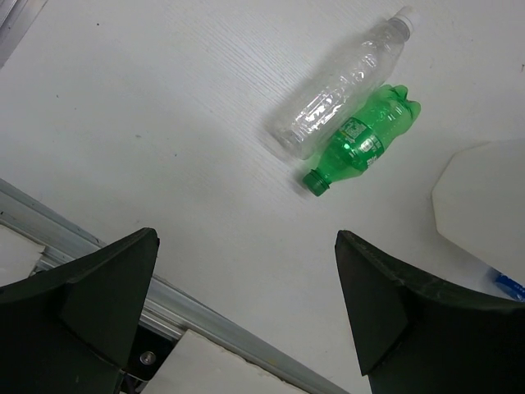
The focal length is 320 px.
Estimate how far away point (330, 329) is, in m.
0.48
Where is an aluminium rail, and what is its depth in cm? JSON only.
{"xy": [206, 309], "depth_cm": 44.3}
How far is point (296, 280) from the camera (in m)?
0.45
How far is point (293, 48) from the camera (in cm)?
39.0
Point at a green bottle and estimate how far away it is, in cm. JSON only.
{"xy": [360, 143], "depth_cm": 36.5}
